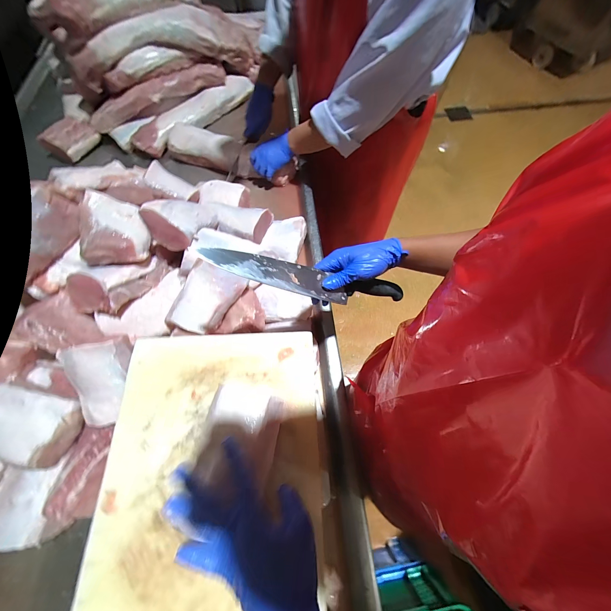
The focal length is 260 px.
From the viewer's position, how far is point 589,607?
4.16 inches

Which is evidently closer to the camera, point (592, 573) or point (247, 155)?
point (592, 573)

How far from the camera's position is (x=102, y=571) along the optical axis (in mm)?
323

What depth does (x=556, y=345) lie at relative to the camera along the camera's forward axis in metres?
0.136

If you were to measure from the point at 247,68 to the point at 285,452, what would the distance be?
4.634 ft

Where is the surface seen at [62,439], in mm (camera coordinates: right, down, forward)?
(-445, 246, 471)

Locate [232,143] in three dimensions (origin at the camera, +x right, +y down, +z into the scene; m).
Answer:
(-0.237, -0.524, 0.833)

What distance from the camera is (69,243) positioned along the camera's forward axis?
0.530 m

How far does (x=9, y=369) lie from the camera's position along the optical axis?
0.563 metres

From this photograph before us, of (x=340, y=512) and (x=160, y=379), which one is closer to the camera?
(x=160, y=379)

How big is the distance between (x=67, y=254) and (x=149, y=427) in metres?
0.418

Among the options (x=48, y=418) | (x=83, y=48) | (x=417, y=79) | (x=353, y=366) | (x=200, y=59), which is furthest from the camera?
(x=353, y=366)

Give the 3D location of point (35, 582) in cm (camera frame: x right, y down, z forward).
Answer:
(-48.6, 49.9, 46.3)

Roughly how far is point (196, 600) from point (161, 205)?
2.128 ft

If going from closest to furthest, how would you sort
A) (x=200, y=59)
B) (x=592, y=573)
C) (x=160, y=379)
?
(x=592, y=573) → (x=160, y=379) → (x=200, y=59)

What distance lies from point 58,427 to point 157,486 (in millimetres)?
261

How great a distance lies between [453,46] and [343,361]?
1.259 m

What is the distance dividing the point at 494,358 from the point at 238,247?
1.831ft

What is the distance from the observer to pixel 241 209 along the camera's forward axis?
2.211ft

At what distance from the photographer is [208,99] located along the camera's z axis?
100.5cm

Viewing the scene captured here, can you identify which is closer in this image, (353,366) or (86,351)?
(86,351)

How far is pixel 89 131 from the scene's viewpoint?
3.028ft

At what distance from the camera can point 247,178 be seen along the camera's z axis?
860 mm
